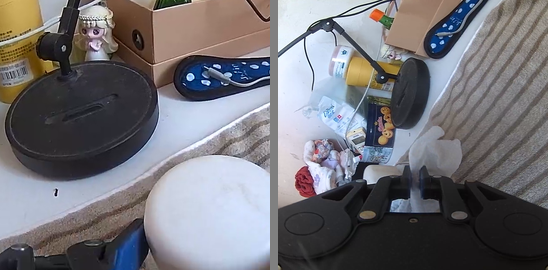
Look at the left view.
(1) Looking at this photo, would you say the container at column 218, row 228 is nearer to the camera than the spot at pixel column 55, row 164?
Solution: yes
(2) Estimate the distance from the camera to the spot at pixel column 48, row 100. Use cm.
Solution: 34.2 cm
(3) Roughly how far is the spot at pixel column 246, row 146 from the container at column 218, row 228 in the actual scene, in cm?
Solution: 20.5 cm
(4) Please report the distance between the lens and the spot at pixel column 39, row 194. Use cm.
Solution: 29.0 cm
(5) nearer the camera? the spot at pixel column 32, row 47 or the spot at pixel column 246, row 146
Solution: the spot at pixel column 246, row 146
(6) Depth reading at the spot at pixel column 250, row 109, in cm?
Solution: 34.2 cm
